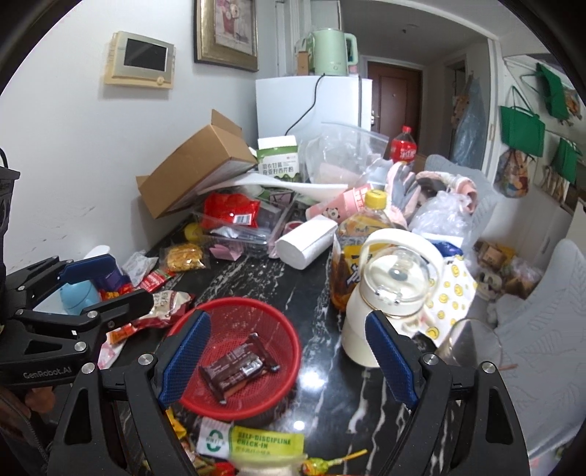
The green-and-white labelled packet located at column 253, row 443 appears at a camera distance of 19.1 centimetres.
Relative to the camera, the spot at column 256, row 304 sits at a depth of 31.3 centimetres.
Seen from the camera, the spot at column 152, row 112 lies at a depth of 44.3 centimetres.
Seen from the camera, the crumpled red-and-white wrapper located at column 164, row 303 lies at a depth of 32.9 centimetres.
The nearer to the camera, of the spot at column 286, row 418 and the spot at column 137, row 136, is the spot at column 286, row 418.
The range from the camera to the spot at column 218, row 430 is 20.1 centimetres.
The distance between the lens and the spot at column 253, row 133 is 105.1 centimetres.
In camera coordinates, the spot at column 156, row 398 has a depth of 5.4 centimetres.
